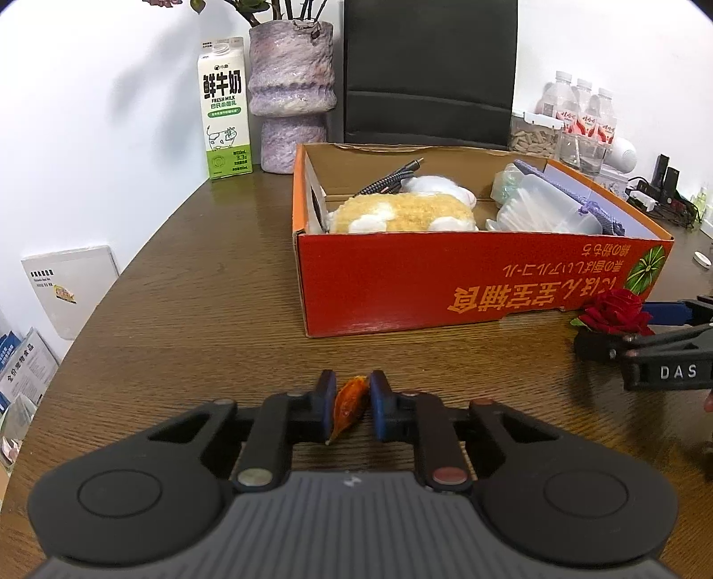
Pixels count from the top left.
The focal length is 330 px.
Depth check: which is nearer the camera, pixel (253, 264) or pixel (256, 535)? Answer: The closer one is pixel (256, 535).
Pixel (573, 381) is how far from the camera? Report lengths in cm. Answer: Looks like 17.1 cm.
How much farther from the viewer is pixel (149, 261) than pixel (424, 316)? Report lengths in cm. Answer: Around 8.0 cm, I think.
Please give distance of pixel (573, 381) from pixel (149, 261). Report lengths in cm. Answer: It's about 36.6 cm.
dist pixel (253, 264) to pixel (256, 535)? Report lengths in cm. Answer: I'd say 25.1 cm.
